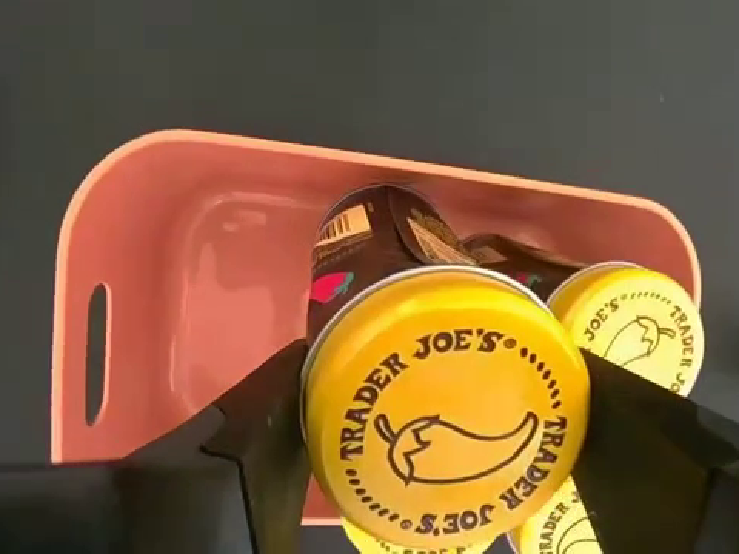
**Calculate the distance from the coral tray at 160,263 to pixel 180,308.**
roughly 25 mm

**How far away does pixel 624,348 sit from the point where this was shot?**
roughly 133 mm

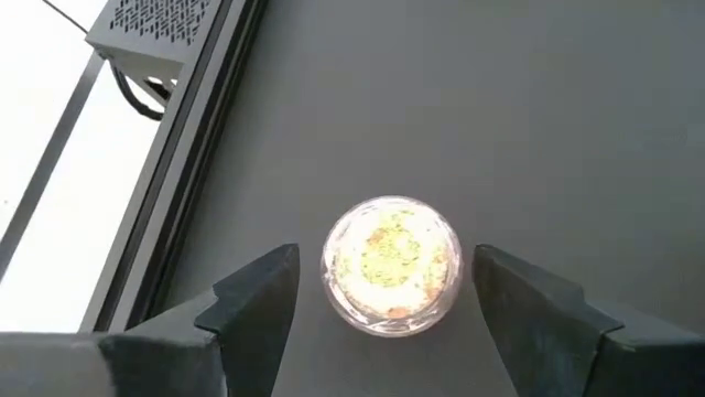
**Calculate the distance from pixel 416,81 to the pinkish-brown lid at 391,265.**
roughly 104 mm

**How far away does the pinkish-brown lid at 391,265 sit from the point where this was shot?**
roughly 95 mm

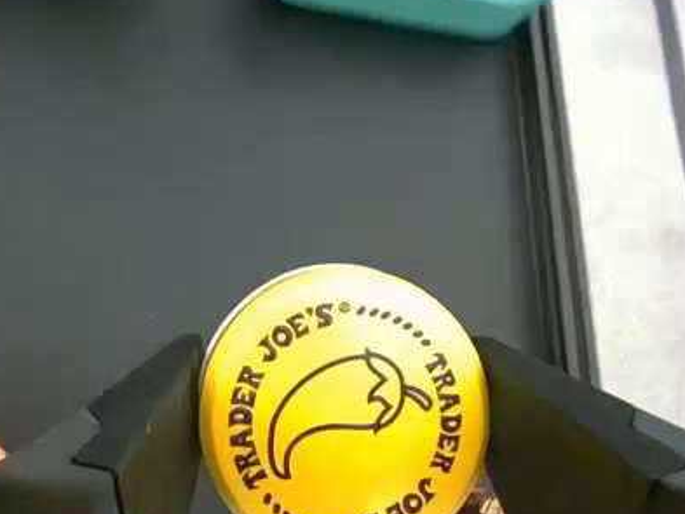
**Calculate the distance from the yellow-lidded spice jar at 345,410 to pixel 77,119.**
roughly 267 mm

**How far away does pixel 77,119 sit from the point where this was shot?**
roughly 292 mm

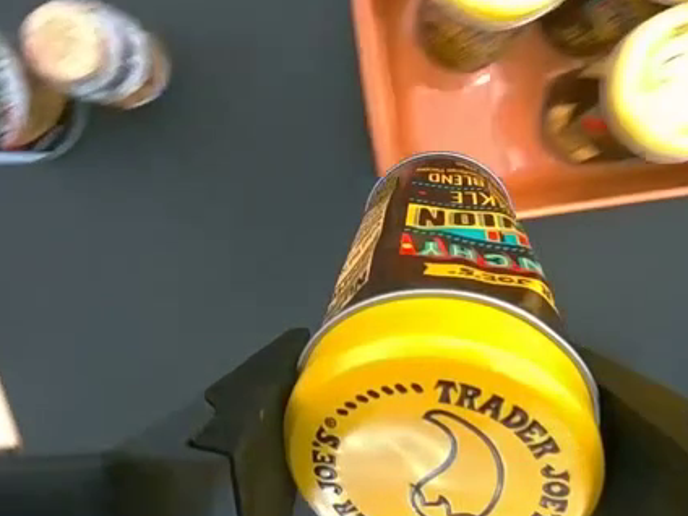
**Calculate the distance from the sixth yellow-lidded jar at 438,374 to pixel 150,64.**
roughly 241 mm

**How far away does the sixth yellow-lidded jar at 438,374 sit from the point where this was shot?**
roughly 67 mm

